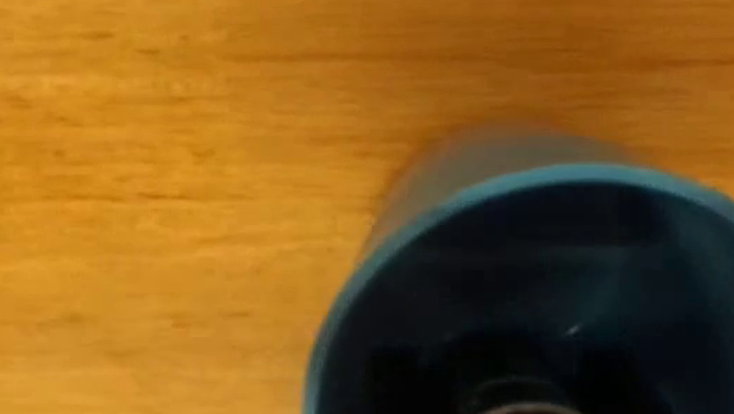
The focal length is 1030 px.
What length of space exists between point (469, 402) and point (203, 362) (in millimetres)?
105

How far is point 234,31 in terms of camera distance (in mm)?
221

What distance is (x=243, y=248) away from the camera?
23.4 centimetres

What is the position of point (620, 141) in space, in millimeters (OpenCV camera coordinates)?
(54, -14, 225)

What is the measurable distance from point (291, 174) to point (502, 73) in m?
0.05

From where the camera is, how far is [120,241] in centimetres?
23.5

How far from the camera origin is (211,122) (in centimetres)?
22.6

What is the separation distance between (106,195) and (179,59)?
0.04 meters

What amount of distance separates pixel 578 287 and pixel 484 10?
0.06m

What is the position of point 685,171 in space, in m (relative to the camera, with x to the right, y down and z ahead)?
(0.069, -0.007, 0.226)

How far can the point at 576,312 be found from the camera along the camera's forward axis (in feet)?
0.72

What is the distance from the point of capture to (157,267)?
23.6 centimetres

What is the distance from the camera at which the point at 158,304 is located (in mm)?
239

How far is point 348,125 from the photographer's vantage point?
0.23 meters

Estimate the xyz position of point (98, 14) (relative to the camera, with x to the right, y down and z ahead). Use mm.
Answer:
(-57, -40, 220)

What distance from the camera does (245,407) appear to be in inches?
9.70
